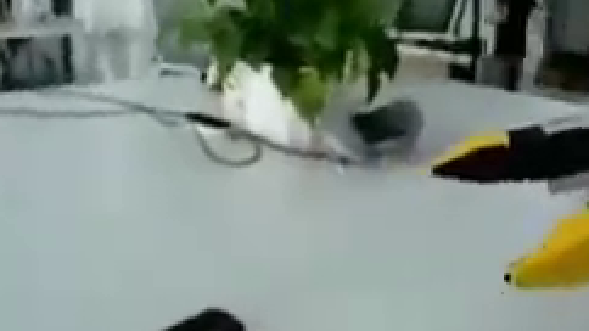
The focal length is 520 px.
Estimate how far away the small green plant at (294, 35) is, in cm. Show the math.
True span ≈ 31.1 cm
Opposite edges: (181, 35), (388, 35)
Span in the image = 388 - 181 = 207 px
Depth = focal length · true span / span in the image = 520 · 31.1 / 207 = 78.1 cm
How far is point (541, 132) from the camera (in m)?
0.242
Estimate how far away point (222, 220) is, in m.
0.541
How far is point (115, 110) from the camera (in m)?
1.007
